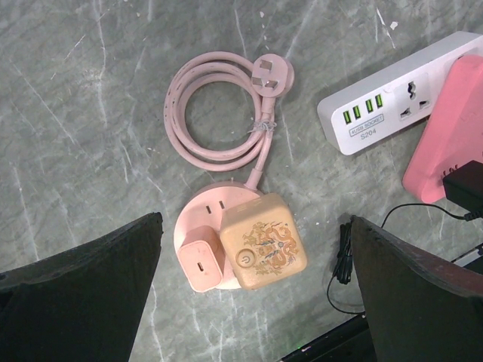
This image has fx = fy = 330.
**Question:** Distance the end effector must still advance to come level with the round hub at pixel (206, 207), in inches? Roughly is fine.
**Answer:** 3 in in the pointing direction.

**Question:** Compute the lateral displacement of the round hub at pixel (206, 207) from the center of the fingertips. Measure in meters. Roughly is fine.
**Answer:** 0.05 m to the left or so.

